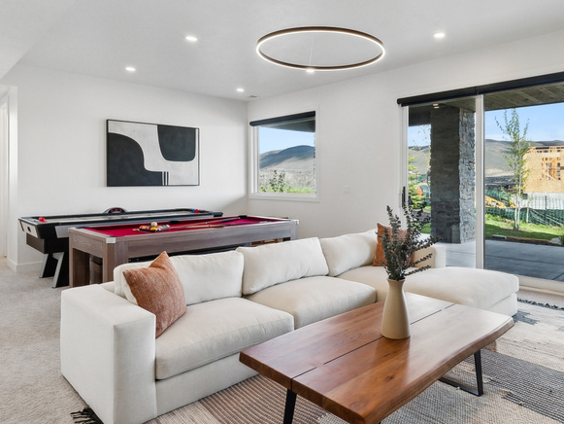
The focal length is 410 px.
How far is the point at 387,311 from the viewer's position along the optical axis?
6.77ft

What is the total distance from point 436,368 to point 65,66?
588 cm

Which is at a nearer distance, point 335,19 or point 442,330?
point 442,330

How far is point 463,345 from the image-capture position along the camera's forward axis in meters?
1.87

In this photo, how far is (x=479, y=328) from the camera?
2074 mm

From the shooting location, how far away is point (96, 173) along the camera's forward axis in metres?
6.44

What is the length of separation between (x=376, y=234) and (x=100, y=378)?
2.65m

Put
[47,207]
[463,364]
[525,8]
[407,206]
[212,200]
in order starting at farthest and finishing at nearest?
[212,200], [47,207], [407,206], [525,8], [463,364]

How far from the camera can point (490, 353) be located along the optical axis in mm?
2603

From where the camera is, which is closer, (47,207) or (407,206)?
(407,206)

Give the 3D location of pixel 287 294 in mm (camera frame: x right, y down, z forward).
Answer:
(71, 553, 2937)

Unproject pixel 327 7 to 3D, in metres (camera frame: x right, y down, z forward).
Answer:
(0.40, -1.75, 3.40)

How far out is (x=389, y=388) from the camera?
156cm

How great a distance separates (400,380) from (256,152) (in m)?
6.55

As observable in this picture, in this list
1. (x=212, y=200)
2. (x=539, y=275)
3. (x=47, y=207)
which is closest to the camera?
(x=539, y=275)

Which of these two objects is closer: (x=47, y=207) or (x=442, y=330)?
(x=442, y=330)

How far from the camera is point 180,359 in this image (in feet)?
7.32

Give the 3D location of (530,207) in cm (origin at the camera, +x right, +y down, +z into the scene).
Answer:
(263, -4, 399)

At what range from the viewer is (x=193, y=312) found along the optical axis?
2.63 meters

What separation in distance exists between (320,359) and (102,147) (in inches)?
219

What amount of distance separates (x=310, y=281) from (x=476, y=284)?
125cm

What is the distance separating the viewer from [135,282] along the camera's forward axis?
243cm

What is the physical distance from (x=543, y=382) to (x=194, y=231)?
3301mm
